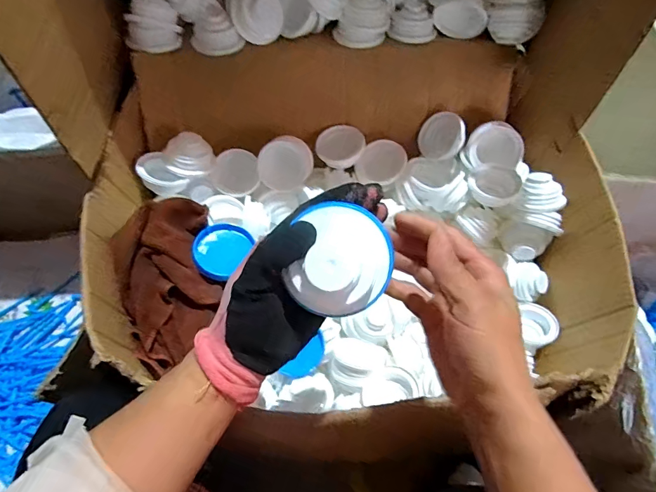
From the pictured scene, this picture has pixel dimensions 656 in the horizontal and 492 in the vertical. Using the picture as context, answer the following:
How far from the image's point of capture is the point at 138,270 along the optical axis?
497 millimetres

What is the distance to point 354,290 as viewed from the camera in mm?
269

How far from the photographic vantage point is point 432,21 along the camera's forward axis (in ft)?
1.972

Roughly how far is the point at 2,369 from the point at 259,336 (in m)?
0.699

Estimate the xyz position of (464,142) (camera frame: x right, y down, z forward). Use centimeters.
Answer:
(21.1, -15.9, 63.4)

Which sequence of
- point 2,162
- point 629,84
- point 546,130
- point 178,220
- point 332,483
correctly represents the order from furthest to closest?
point 629,84, point 2,162, point 332,483, point 546,130, point 178,220

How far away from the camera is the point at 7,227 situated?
82.8 centimetres

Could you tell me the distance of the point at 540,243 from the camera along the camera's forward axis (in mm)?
610

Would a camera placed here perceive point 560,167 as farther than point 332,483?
No

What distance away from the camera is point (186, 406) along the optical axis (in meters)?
0.279

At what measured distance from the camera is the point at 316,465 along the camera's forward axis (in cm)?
66.8

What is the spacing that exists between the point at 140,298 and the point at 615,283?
56.6cm

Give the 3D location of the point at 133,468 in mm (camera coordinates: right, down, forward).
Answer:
(-129, 148, 273)

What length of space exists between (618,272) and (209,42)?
606mm

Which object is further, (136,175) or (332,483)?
(332,483)

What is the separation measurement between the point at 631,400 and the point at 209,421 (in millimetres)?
451

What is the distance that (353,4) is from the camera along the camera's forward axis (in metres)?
0.572

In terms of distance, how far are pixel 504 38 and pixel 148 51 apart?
0.485 m

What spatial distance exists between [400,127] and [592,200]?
29.2 cm

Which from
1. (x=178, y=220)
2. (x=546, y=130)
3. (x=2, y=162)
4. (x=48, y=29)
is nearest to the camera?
(x=48, y=29)

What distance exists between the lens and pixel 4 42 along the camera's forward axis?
35.1 cm

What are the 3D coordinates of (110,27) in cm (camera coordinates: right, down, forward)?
(-28.5, -28.5, 53.6)
